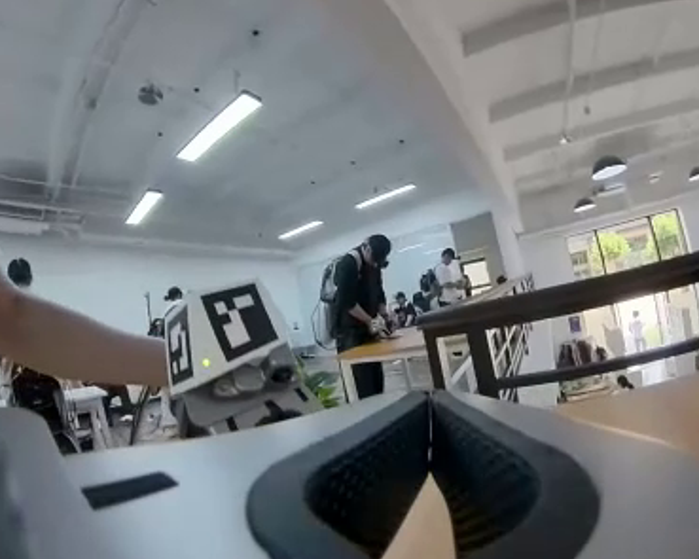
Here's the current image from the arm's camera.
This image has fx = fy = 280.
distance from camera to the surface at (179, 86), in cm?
280.3 cm
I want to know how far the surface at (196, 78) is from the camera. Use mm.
2751 mm
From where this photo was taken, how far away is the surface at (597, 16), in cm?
163.1 cm
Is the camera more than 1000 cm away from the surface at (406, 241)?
no
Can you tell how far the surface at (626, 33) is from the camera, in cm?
175.8 cm
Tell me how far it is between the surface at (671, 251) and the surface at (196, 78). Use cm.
934.2 cm
